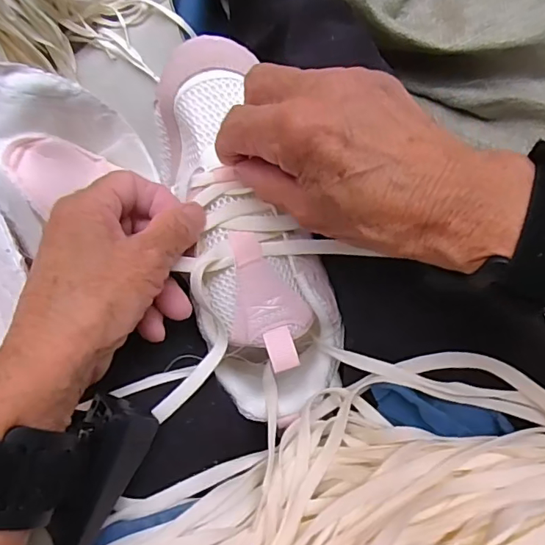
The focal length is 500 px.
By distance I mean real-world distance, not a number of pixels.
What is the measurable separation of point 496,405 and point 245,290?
5.85 inches

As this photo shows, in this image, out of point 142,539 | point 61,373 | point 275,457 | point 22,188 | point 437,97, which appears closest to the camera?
point 61,373

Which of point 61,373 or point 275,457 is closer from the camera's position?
point 61,373

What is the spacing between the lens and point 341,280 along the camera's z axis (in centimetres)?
29.8

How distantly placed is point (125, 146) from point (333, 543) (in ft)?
1.156

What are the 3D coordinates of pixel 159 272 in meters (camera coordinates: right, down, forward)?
(-0.051, 0.000, 0.226)

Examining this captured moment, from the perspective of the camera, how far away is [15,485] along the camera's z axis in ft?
0.589

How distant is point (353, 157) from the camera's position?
0.196 meters

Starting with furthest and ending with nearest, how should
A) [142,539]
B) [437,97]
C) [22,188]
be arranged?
[437,97], [22,188], [142,539]

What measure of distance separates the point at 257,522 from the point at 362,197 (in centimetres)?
17.7

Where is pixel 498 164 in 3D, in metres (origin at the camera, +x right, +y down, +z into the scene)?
(0.089, -0.043, 0.199)

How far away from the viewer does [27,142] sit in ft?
1.269

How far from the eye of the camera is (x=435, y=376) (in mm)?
277

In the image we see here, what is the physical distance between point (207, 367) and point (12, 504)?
12.0cm

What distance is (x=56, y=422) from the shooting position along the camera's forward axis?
0.200 metres

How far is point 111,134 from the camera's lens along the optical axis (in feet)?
1.412

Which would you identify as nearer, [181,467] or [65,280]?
[65,280]

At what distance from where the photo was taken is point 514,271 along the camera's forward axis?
0.613 feet

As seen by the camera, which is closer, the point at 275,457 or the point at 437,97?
the point at 275,457

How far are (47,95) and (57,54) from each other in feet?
0.619

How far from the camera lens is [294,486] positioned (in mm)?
277

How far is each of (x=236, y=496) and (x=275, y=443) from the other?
38 millimetres

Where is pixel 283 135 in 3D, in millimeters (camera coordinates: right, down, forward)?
(4, -54, 198)
